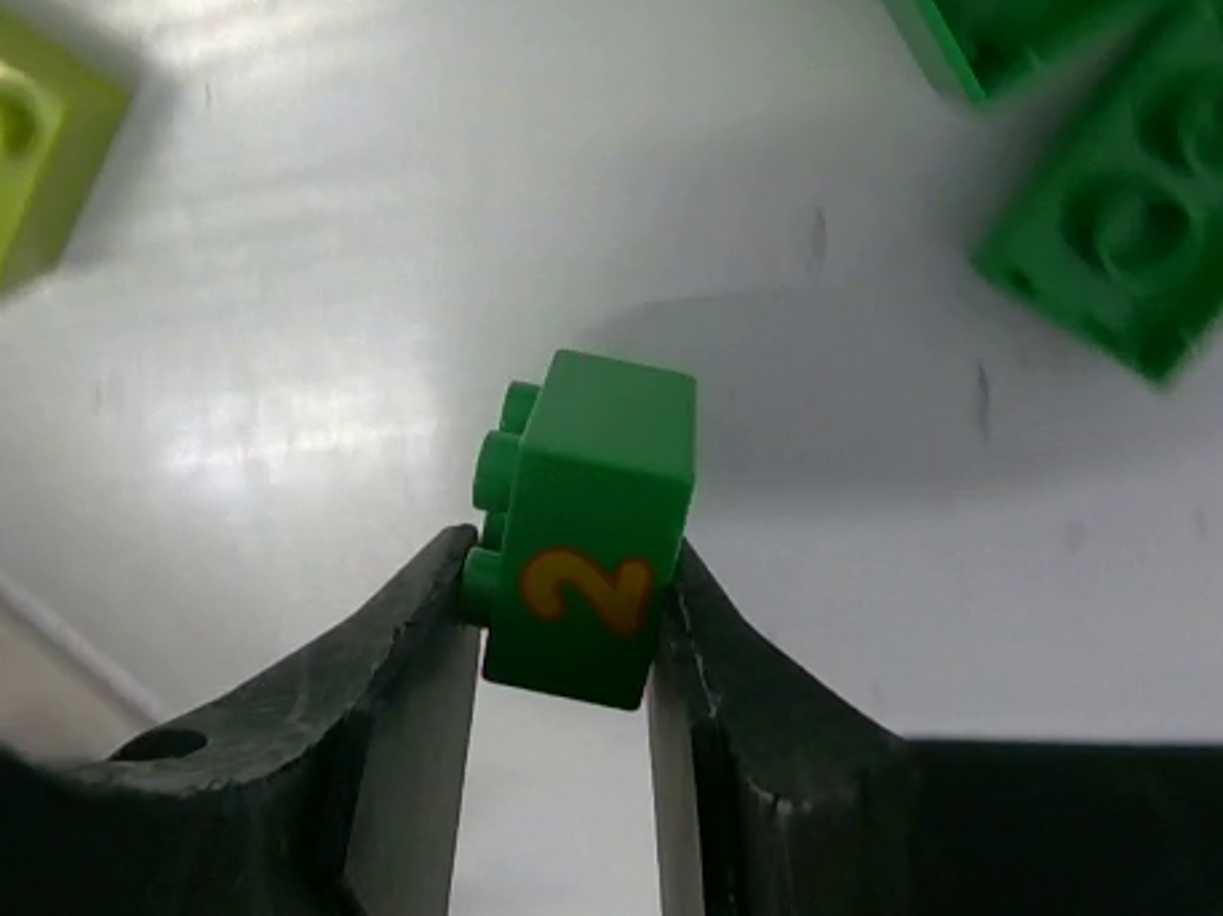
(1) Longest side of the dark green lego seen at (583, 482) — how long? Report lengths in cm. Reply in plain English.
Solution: Looks like 4.4 centimetres.
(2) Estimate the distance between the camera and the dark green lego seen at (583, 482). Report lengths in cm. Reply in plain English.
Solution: About 11.9 centimetres from the camera.
